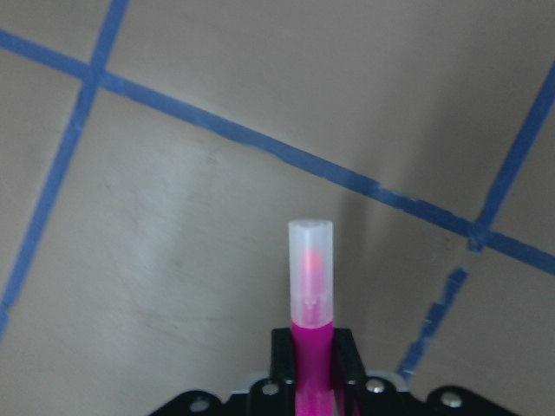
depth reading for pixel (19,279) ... 0.250 m
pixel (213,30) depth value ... 0.225 m
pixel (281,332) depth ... 0.150 m
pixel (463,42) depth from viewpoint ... 0.219 m
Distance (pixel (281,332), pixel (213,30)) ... 0.169 m
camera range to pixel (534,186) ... 0.226 m
